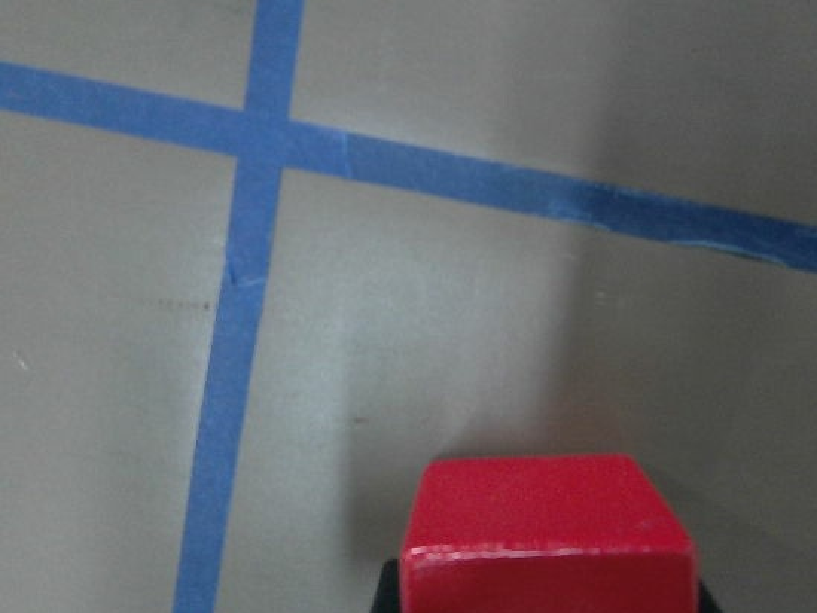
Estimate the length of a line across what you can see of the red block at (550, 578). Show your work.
Real size ≈ 4.8 cm
Opposite edges: (401, 578), (697, 578)
Apparent size = 697 − 401 = 296 px
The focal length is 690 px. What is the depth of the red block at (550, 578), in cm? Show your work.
Depth = focal length × real size / apparent size = 690 × 4.8 / 296 = 11.2 cm
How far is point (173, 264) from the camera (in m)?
0.158
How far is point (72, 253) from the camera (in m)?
0.158
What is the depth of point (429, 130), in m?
0.154
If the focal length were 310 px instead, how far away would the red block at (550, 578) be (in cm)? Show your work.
Depth = focal length × real size / apparent size = 310 × 4.8 / 296 = 5.0 cm
